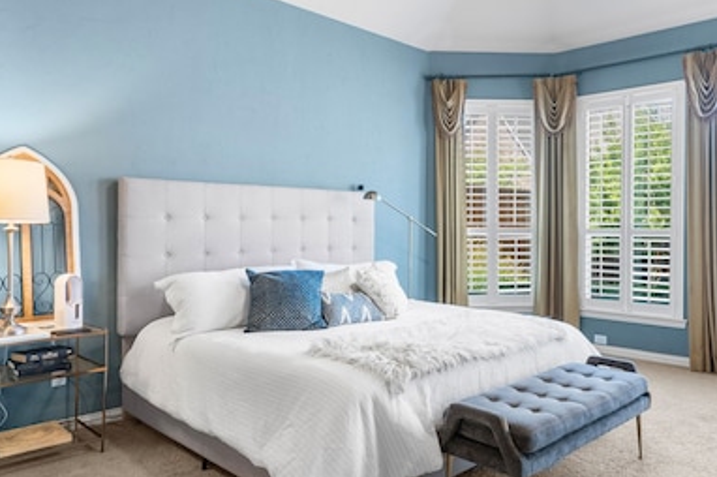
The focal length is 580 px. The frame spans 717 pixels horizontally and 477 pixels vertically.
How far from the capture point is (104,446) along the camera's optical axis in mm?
3528

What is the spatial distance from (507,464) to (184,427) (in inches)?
73.6

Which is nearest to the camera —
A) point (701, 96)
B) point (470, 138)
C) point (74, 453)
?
point (74, 453)

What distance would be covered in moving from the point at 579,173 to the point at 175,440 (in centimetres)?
426

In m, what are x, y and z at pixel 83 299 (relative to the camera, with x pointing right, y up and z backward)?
(-1.68, -0.38, -3.85)

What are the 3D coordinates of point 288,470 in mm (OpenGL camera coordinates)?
(-264, -913, -2348)

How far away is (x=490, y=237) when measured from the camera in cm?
587

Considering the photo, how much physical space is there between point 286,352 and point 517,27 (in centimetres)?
431

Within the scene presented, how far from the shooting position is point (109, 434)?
12.4 ft

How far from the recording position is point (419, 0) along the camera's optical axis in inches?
209

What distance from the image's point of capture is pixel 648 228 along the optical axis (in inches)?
203

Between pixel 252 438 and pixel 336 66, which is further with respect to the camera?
pixel 336 66

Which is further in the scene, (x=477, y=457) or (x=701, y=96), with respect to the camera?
(x=701, y=96)

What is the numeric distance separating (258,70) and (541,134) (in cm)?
286

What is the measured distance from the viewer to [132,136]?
4047mm

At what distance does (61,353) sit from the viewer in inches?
133

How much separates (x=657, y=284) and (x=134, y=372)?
4.37m

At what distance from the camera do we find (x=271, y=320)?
3.46 m

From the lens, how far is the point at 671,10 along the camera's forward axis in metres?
4.86

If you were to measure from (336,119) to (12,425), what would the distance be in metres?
3.18

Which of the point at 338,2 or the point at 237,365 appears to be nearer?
the point at 237,365

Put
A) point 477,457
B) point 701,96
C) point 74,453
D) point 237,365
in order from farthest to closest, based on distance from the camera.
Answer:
point 701,96 → point 74,453 → point 237,365 → point 477,457

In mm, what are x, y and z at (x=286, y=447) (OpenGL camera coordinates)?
(-278, -844, -2404)
